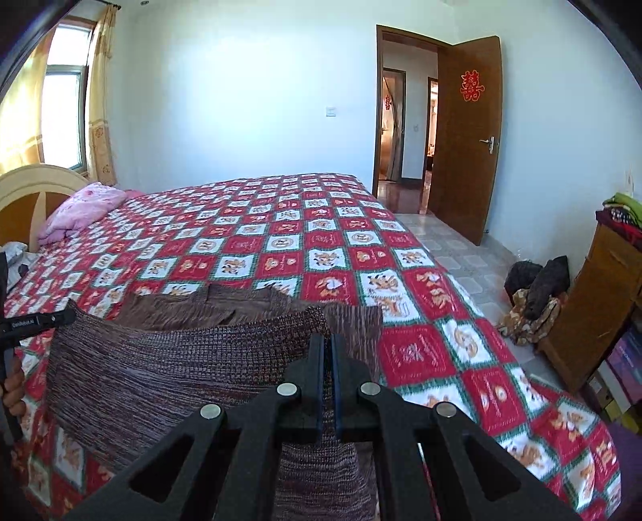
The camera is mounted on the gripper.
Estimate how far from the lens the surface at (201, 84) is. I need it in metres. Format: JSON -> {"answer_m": 1.54}
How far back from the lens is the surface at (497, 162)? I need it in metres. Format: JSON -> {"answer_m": 1.52}
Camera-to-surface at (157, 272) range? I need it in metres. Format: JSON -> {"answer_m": 0.46}
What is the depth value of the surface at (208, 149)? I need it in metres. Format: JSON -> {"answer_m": 1.90}
